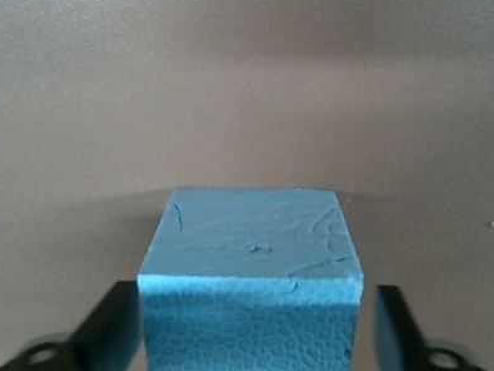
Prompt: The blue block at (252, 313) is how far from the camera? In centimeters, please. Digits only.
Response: 12

